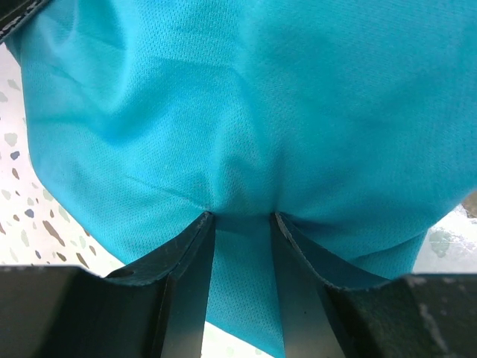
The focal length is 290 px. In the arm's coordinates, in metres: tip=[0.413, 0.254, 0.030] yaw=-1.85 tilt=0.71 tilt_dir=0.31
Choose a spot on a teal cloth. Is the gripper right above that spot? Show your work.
Teal cloth: pixel (325, 112)
Where the gripper would land: (241, 218)
Gap right in the picture: about 0.037 m
Gap up in the picture: about 0.053 m
Picture right, in the arm's axes = (cos(yaw), sin(yaw)) = (cos(-1.85), sin(-1.85)) = (-0.276, -0.961)
Picture up, in the arm's axes = (-sin(yaw), cos(yaw)) = (0.961, -0.276)
Move = gap right * picture right + gap up * picture up = 0.037 * (-0.276, -0.961) + 0.053 * (0.961, -0.276) = (0.041, -0.050) m
Goal = tip + move = (0.413, 0.254) + (0.041, -0.050) = (0.454, 0.204) m
Distance to move = sqrt(0.041^2 + (-0.050)^2) = 0.065 m
Lined up (within 0.02 m)? 0.065 >= 0.02, so no
